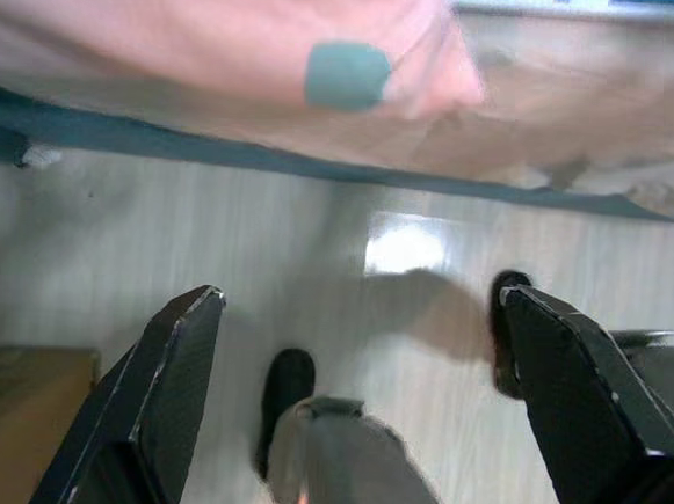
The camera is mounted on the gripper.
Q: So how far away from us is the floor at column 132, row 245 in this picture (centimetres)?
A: 64.1
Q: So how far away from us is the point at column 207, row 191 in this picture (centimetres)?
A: 64.9
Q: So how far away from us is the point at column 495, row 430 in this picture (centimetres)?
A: 73.3
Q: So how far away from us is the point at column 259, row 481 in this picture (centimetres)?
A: 66.6
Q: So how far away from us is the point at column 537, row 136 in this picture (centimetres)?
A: 33.2
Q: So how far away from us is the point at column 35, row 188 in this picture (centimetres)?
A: 63.0
